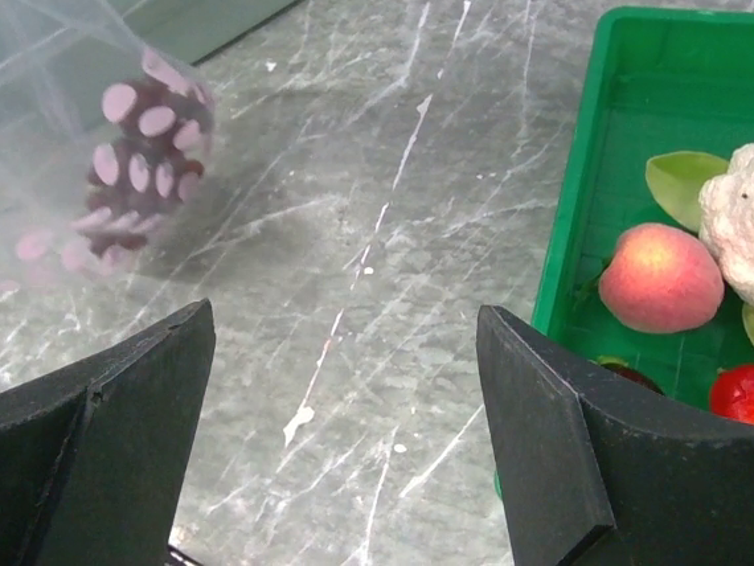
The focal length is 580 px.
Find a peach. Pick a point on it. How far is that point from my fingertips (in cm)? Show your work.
Where the fingertips would meet: at (345, 318), depth ~ 14.9 cm
Peach: at (663, 281), depth ~ 34.7 cm
Forward = object depth - fingertip depth = 34.7 - 14.9 = 19.8 cm
Right of the fingertips ~ 18.6 cm
Down from the fingertips ~ 0.3 cm
Straight-line distance = sqrt(forward**2 + right**2 + down**2) = sqrt(19.8**2 + 18.6**2 + 0.3**2) = 27.2 cm
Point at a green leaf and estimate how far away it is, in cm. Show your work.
Location: (677, 172)
Opposite edges: (665, 211), (693, 152)
Apparent span = sqrt((693 - 665)**2 + (211 - 152)**2) = 65 px
Physical span ~ 4.4 cm
Depth = focal length * physical span / apparent span = 580 * 4.4 / 65 = 39.3 cm
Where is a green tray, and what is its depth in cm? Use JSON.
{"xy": [709, 82], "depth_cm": 45.5}
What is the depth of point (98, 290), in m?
0.548
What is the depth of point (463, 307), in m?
0.446
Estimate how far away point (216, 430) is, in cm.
46.3
